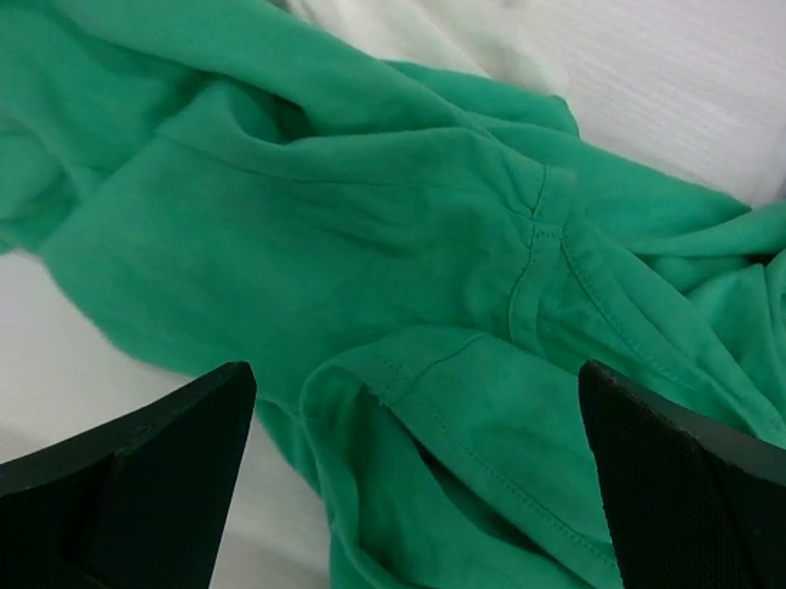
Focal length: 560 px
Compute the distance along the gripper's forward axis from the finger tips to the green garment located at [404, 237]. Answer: 1.5 in
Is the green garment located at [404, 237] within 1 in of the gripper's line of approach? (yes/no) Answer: yes
